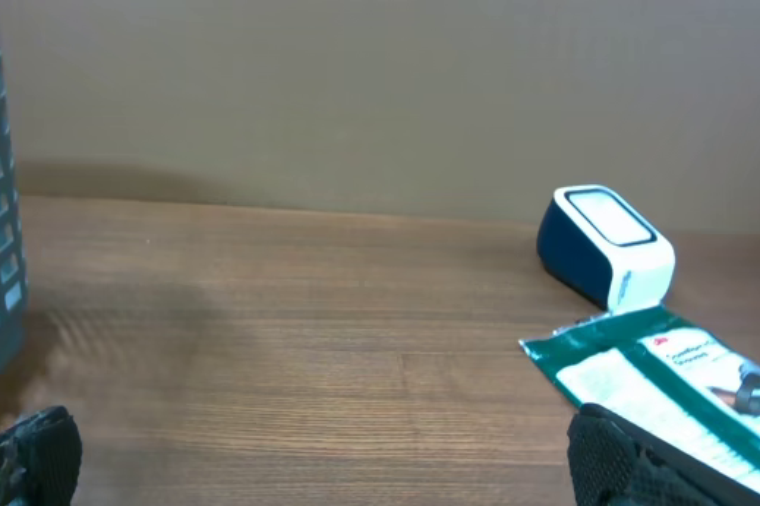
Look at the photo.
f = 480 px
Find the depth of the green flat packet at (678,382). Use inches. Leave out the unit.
13.2
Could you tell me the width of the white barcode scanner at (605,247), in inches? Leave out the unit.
5.5
